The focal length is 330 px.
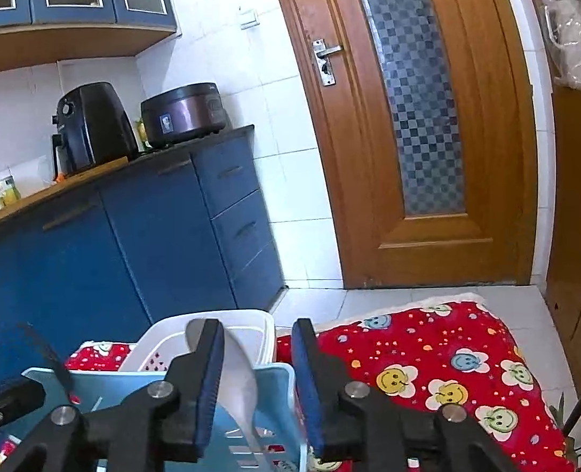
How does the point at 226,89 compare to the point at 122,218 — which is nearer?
the point at 122,218

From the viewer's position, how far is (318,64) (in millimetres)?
1089

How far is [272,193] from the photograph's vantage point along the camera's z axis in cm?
141.4

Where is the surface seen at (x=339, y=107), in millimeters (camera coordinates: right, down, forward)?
(190, -476, 1144)

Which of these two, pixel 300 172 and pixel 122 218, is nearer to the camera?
pixel 122 218

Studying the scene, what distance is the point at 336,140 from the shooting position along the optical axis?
3.940 ft

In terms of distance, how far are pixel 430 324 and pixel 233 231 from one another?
0.95 meters

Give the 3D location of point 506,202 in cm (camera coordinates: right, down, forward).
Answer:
(83.4, -13.1, 105.8)

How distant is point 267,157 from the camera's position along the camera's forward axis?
135.7 cm

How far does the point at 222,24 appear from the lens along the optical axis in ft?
3.78

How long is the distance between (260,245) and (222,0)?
108.3cm

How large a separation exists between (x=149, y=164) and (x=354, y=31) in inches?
33.28

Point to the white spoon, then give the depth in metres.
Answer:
[239,382], 0.125 metres

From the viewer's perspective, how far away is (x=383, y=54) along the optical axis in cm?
101.3

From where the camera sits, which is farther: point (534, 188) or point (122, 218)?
point (534, 188)

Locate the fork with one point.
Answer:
[49, 358]

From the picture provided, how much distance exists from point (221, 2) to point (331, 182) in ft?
2.97

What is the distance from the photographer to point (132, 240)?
0.76 meters

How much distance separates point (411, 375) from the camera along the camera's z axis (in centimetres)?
26.9
